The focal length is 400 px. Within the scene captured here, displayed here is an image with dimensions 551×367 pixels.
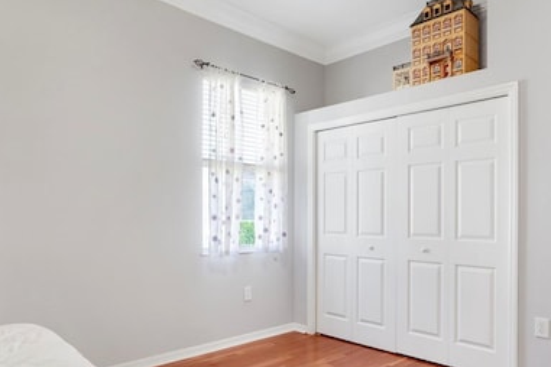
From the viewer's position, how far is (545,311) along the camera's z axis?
2515 mm

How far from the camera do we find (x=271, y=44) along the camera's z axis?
13.1ft

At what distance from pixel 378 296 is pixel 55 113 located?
284 cm

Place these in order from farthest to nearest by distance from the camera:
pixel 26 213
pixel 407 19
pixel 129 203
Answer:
pixel 407 19, pixel 129 203, pixel 26 213

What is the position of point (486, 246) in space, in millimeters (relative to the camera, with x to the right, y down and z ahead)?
(1495, 451, 2834)

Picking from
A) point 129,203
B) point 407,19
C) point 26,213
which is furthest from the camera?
point 407,19

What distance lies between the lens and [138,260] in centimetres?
298

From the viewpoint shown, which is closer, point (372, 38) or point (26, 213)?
point (26, 213)

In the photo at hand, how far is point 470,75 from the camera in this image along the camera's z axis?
2.97m

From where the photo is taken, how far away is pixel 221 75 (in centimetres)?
355

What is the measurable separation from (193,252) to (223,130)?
3.49 feet

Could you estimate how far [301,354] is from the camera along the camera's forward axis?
3.26 m

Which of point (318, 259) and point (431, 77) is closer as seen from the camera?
point (431, 77)

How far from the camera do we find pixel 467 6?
324 cm

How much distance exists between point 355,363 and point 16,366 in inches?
96.1

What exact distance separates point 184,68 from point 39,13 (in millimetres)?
1036

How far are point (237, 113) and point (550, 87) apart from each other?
2.31 m

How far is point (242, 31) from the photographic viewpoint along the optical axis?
12.3ft

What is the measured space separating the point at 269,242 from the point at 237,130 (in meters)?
1.07

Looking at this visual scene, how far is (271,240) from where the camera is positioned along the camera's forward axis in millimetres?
3811

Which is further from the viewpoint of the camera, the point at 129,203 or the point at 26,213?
the point at 129,203

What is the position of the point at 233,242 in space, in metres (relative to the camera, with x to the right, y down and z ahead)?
(-0.36, 0.52, 3.49)

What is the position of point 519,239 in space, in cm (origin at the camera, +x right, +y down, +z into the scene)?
(161, 37, 265)
